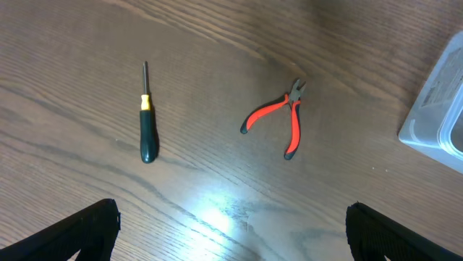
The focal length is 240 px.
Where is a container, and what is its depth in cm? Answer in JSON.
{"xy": [431, 131], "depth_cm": 24.7}
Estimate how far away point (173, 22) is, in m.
0.355
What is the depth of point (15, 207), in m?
0.375
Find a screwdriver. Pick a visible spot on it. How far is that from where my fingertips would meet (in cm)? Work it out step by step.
Where the fingertips would meet: at (230, 214), depth: about 9.5 cm
Screwdriver: at (148, 146), depth: about 33.5 cm
Forward = object depth - fingertip depth = 33.5 - 9.5 = 24.0 cm
Right of the fingertips: about -12.0 cm
Down from the fingertips: about -1.2 cm
Straight-line distance = sqrt(forward^2 + right^2 + down^2) = sqrt(24.0^2 + (-12.0)^2 + (-1.2)^2) = 26.9 cm
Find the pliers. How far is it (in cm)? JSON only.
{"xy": [290, 98], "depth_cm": 32.9}
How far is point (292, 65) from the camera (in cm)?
33.4
